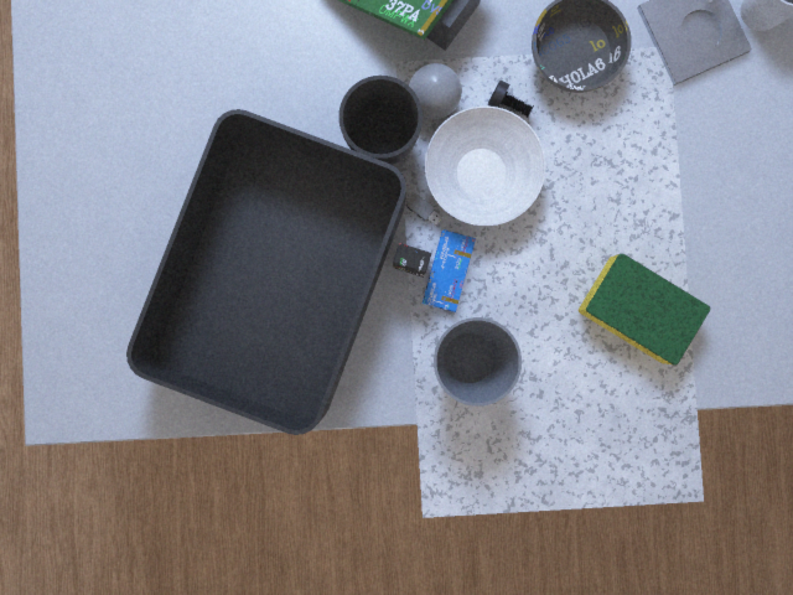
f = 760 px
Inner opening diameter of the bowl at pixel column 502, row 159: 5 in
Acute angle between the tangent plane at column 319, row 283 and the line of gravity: 90 degrees
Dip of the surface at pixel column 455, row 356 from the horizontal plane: 0 degrees
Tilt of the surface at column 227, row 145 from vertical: 0 degrees
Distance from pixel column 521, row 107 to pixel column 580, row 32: 4 in
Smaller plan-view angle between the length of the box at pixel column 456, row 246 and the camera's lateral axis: 75 degrees
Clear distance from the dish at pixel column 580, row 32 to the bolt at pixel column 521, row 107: 1 in
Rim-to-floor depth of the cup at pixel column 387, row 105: 3 in
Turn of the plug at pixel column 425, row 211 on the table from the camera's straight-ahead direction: 53 degrees
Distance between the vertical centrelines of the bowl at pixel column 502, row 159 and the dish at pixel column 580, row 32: 7 in
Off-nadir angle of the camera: 2 degrees
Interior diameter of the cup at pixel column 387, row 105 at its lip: 3 in
